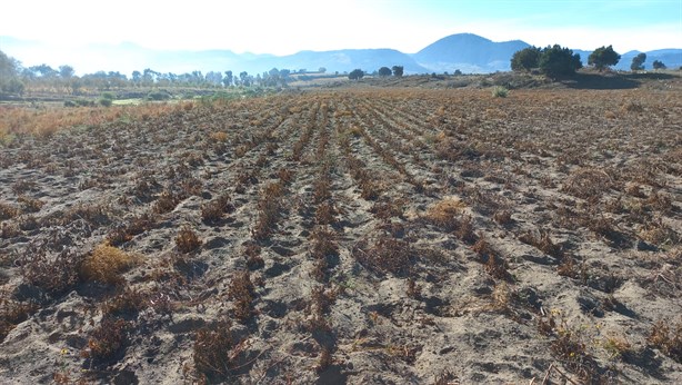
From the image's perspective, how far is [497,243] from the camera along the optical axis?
786cm

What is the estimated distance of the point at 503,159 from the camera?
14.8 meters

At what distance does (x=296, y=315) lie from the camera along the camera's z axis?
5723mm

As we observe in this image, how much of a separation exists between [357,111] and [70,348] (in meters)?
29.6

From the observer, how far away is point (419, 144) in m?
17.5

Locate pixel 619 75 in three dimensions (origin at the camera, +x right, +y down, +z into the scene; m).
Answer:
(51.44, -21.66, 75.56)

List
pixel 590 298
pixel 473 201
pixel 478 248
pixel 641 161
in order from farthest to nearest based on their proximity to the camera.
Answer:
pixel 641 161, pixel 473 201, pixel 478 248, pixel 590 298

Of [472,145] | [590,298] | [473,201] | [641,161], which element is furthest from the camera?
[472,145]

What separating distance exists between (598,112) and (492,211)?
23.8 meters

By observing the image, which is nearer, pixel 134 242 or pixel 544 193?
pixel 134 242

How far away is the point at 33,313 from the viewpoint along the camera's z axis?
5.71 m

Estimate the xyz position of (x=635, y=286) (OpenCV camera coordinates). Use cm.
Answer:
(445, 142, 617)

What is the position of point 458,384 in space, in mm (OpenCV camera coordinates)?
(1268, 2073, 4422)

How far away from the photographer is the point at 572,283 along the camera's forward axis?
6.34 meters

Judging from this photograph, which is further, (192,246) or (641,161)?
(641,161)

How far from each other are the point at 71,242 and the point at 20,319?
250cm

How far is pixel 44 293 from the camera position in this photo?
20.2 ft

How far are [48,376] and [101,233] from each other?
4.26m

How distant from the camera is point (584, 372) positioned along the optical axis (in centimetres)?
443

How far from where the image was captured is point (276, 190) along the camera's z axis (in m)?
10.9

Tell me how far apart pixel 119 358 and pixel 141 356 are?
0.25 metres

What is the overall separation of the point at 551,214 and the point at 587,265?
2.51 meters

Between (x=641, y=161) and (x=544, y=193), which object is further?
(x=641, y=161)
